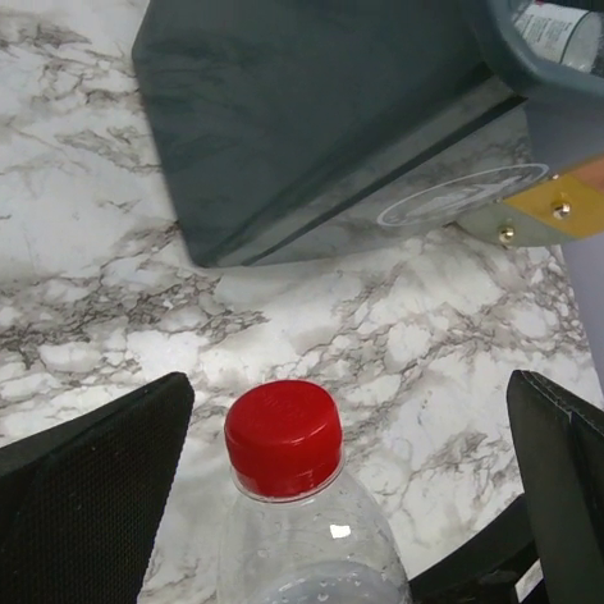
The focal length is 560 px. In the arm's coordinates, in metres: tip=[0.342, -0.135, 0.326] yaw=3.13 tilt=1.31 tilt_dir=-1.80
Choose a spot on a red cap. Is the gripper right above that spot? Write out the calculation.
Red cap: pixel (283, 439)
Where the gripper would land: (320, 391)
Offset right in the picture: about -0.013 m
Offset up in the picture: about -0.014 m
Picture right, in the arm's axes = (cos(yaw), sin(yaw)) = (cos(3.13), sin(3.13)) = (-1.000, 0.012)
Picture up, in the arm's axes = (-sin(yaw), cos(yaw)) = (-0.012, -1.000)
Move = offset right * picture right + offset up * picture up = -0.013 * (-1.000, 0.012) + (-0.014) * (-0.012, -1.000) = (0.013, 0.014) m
New position = tip + move = (0.342, -0.135) + (0.013, 0.014) = (0.355, -0.121) m
Length of the move = sqrt(0.013^2 + 0.014^2) = 0.019 m
Lined up (within 0.02 m)? 0.019 < 0.02, so yes
